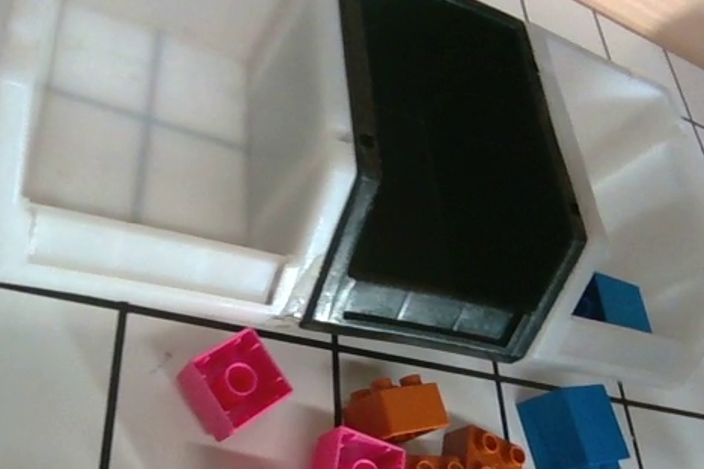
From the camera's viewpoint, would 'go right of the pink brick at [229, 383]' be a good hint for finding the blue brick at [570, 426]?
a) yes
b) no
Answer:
a) yes
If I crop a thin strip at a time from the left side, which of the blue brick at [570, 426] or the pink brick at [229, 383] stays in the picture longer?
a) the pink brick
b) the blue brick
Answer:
b) the blue brick
